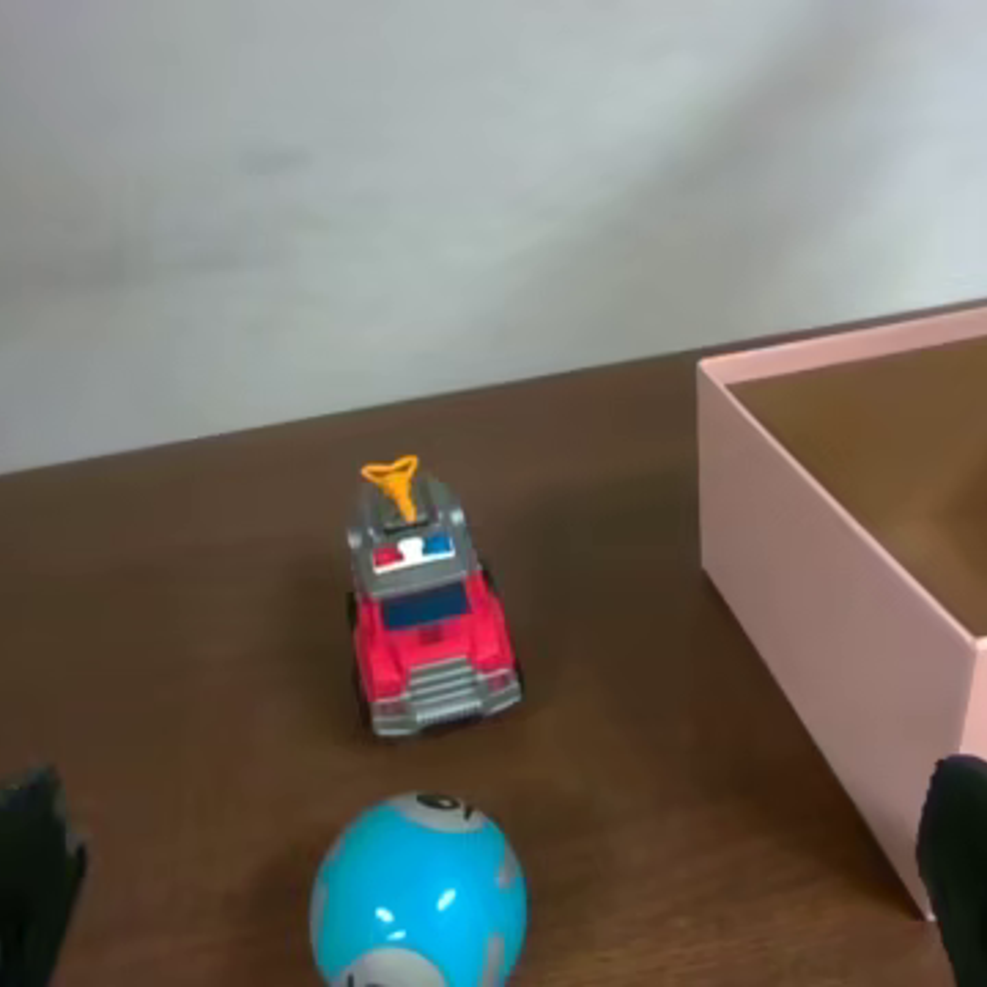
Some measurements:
how far is the toy truck at (434,673) off the gripper centerline, left or right? Reply in plain English.
Answer: Laterally, the toy truck at (434,673) lies away from the gripper tips by 1.0 in left.
How much lateral travel brings the tool tip in line with the blue ball at (423,895)? Reply in plain English.
Answer: The left/right displacement of the blue ball at (423,895) relative to the tool tip is 0.8 in left.
Tell me whether the jaws would still fall short of the blue ball at (423,895) once pushed 7 in along their axis.
Answer: no
How far in front of the tool tip does the toy truck at (434,673) sit along the gripper's axis, ignoring sideways offset? Reply in plain English.
Answer: Depth-wise, along the approach, the toy truck at (434,673) lies in front of the fingers by 7.6 in.
